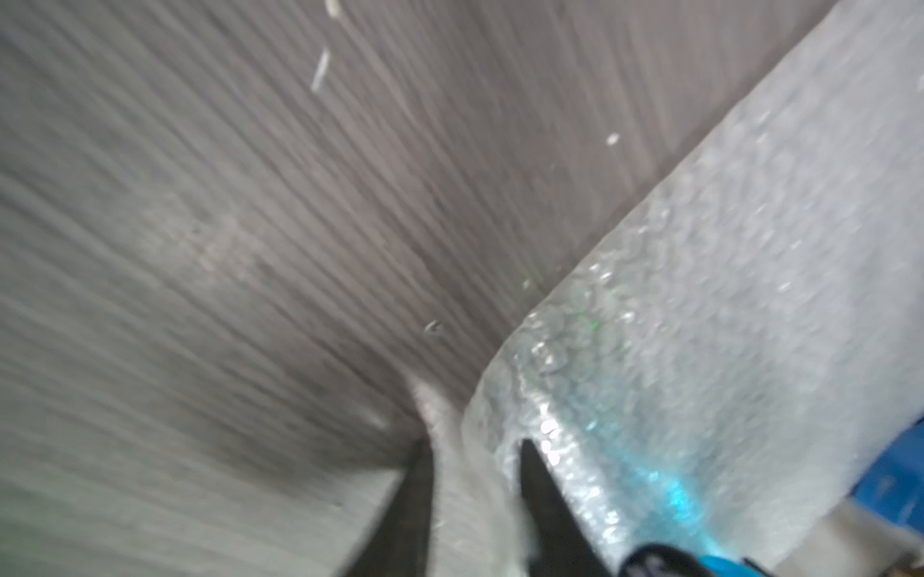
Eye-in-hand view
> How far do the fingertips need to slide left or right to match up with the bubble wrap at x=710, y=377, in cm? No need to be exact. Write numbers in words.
Nine centimetres to the right
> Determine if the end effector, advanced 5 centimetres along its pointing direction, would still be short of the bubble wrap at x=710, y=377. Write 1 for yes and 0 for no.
0
